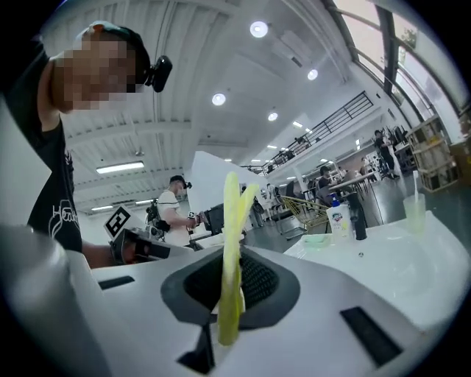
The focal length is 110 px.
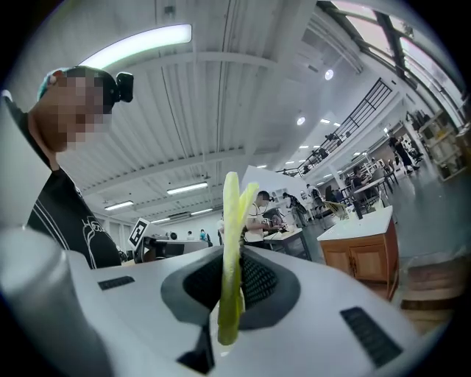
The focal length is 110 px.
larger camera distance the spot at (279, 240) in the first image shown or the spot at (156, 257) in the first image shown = the spot at (279, 240) in the first image shown
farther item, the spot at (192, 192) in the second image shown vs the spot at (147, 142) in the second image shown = the spot at (192, 192) in the second image shown
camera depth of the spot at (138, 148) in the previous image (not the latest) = 1.9 m
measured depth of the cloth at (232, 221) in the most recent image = 0.1 m
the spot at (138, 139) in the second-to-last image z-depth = 1.7 m
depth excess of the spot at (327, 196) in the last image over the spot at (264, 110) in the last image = 0.6 m
